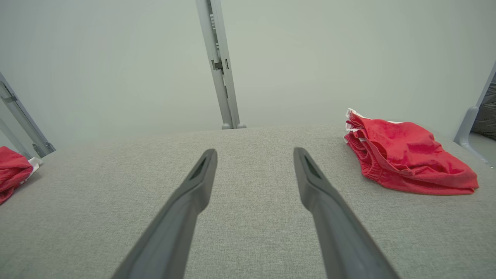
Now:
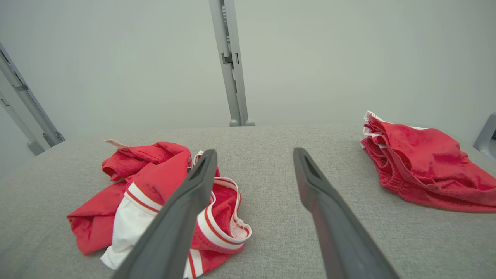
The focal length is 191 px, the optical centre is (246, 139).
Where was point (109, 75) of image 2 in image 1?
[100, 83]
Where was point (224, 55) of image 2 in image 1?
[214, 62]
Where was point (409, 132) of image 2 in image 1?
[386, 126]
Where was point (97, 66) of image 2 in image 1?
[88, 75]
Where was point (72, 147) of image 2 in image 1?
[66, 155]
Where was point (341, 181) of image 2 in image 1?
[327, 173]
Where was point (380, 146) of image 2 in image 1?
[361, 140]
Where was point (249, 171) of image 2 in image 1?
[241, 169]
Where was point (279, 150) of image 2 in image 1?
[269, 148]
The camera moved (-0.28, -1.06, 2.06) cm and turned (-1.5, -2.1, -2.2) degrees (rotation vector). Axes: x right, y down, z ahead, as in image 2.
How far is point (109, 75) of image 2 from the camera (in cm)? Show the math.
Match in image 1: (100, 83)
Lens distortion: small
With the camera's turn undone = (100, 83) rotated by (1.5, 2.1, 2.2) degrees = (112, 74)
Shift in x = 112 − 109 = 3 px, too small to triangulate
Depth ≈ 80.3 cm
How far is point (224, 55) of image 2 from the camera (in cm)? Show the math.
Match in image 1: (214, 62)
Lens distortion: small
With the camera's turn undone = (214, 62) rotated by (1.5, 2.1, 2.2) degrees = (224, 55)
Shift in x = 224 − 224 = 0 px, too small to triangulate
Depth ≈ 69.3 cm
